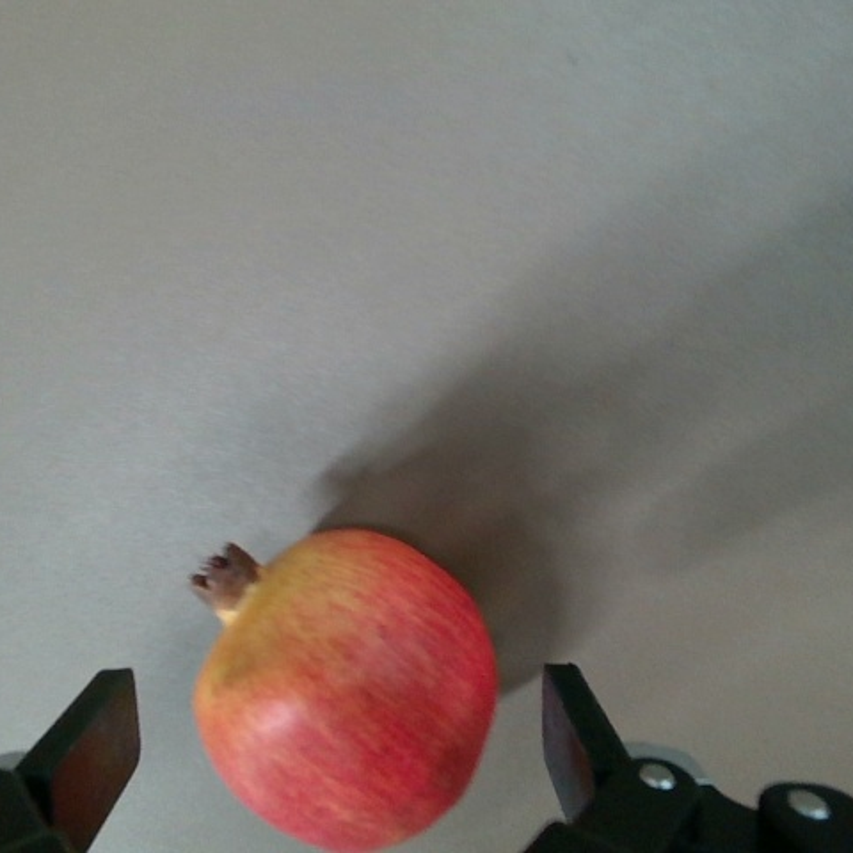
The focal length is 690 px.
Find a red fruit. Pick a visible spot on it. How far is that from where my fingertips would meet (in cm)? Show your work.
Where the fingertips would meet: pixel (341, 679), depth ≈ 16.4 cm
Red fruit: pixel (343, 697), depth ≈ 14.7 cm
Forward = object depth - fingertip depth = 14.7 - 16.4 = -1.7 cm
Right of the fingertips ≈ 0.2 cm
Down from the fingertips ≈ -0.2 cm
Straight-line distance = √(forward² + right² + down²) = √((-1.7)² + 0.2² + (-0.2)²) = 1.7 cm
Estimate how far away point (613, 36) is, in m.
0.157
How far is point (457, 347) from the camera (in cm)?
18.4
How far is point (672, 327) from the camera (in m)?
0.170
